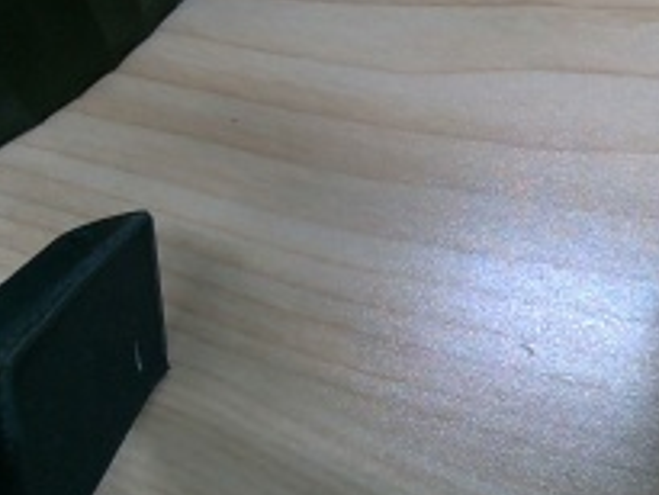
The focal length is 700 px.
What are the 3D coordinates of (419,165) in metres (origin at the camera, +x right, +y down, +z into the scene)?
(0.015, -0.014, 0.114)

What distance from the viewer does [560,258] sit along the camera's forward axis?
106mm

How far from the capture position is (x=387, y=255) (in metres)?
0.108

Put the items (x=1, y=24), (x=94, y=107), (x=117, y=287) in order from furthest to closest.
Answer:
(x=94, y=107), (x=1, y=24), (x=117, y=287)

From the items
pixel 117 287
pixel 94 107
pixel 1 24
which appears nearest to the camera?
pixel 117 287

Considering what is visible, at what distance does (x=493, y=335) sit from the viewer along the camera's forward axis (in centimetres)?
10.1

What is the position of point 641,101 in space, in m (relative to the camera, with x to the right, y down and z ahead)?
(0.055, -0.026, 0.117)

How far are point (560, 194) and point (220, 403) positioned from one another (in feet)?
0.201

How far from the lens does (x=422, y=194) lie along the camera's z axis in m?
0.112

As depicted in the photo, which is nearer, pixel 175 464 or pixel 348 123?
pixel 175 464

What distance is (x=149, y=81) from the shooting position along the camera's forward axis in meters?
0.124

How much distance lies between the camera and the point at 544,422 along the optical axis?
0.096 meters

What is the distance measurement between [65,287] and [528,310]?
0.210 ft

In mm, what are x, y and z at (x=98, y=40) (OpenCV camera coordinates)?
(-38, -35, 118)

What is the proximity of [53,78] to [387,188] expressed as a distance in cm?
5.7

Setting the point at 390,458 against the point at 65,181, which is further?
the point at 65,181

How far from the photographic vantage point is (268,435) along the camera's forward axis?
9.8 centimetres

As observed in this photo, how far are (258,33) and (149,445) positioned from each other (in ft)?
0.239

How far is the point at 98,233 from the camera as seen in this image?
8.1 cm

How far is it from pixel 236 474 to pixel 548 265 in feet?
0.177

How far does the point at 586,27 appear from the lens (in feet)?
0.409

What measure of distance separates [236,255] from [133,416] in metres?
0.029

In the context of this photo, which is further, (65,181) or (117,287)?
(65,181)
